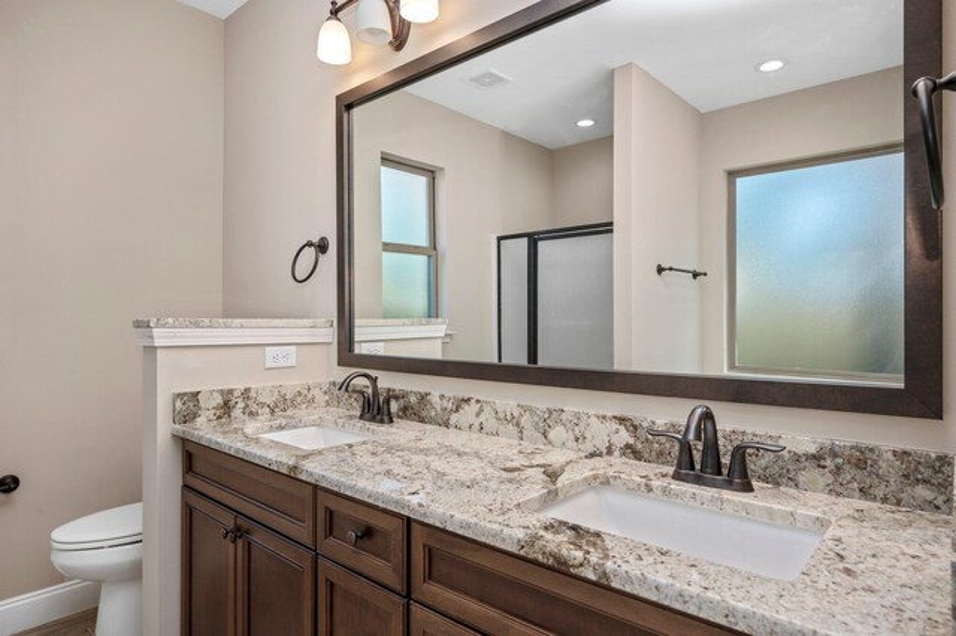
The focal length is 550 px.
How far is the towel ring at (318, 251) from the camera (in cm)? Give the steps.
Endpoints: (323, 236), (295, 282)
Real size ~ 23.4 cm
Size in pixels = sqrt((323 - 295)**2 + (282 - 236)**2) = 54 px
Distance = focal length * real size / size in pixels = 550 * 23.4 / 54 = 238.3 cm
